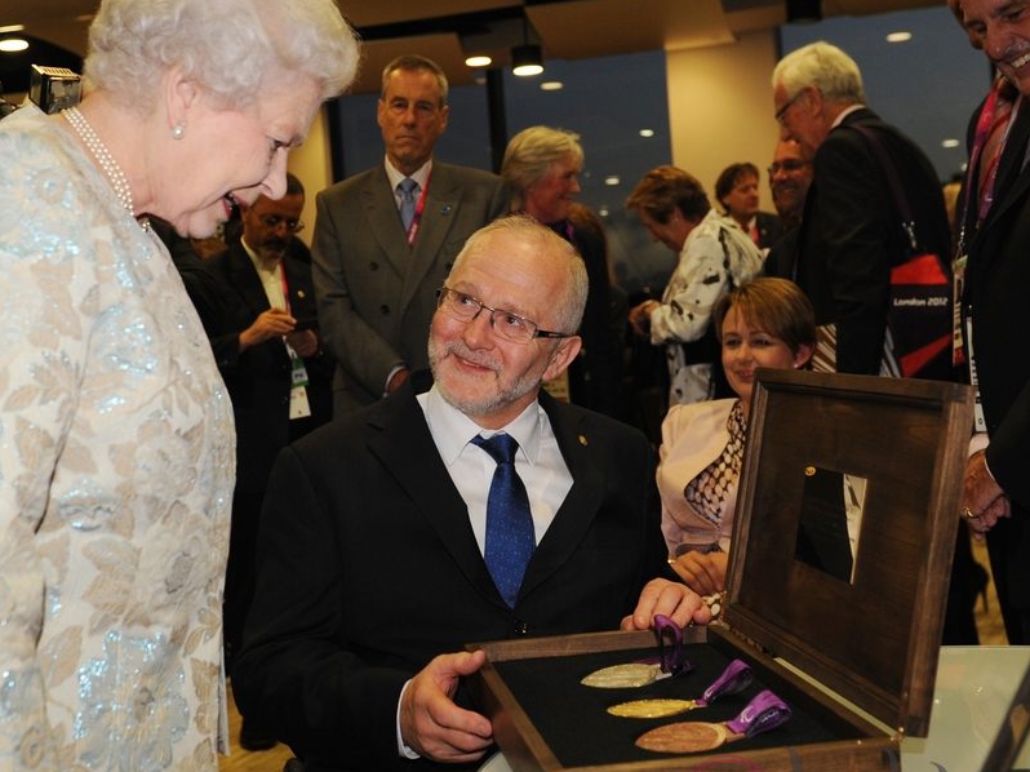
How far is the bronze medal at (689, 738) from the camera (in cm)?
125.3
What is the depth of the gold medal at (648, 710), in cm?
135.8
